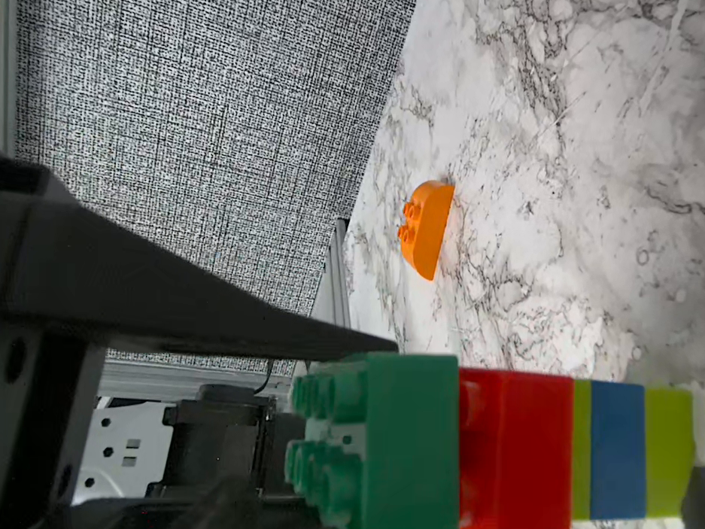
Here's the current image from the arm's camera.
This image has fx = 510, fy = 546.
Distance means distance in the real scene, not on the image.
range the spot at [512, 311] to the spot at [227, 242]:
59 cm
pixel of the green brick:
[386, 445]
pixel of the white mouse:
not in the image
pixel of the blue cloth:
blue cloth not visible
